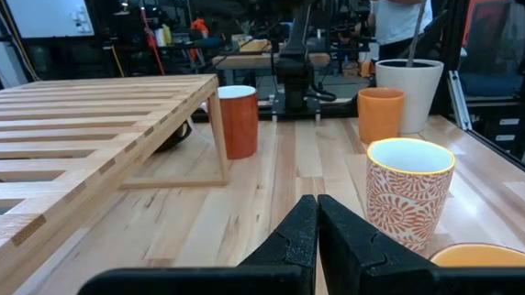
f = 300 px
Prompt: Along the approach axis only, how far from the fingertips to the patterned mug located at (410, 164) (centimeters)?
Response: 23.0 centimeters

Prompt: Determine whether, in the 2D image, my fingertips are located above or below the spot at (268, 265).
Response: above

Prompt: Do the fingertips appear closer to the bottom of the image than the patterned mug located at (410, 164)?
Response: yes

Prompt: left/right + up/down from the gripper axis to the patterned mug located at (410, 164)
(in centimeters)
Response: 13.4 centimeters to the right, 7.3 centimeters down

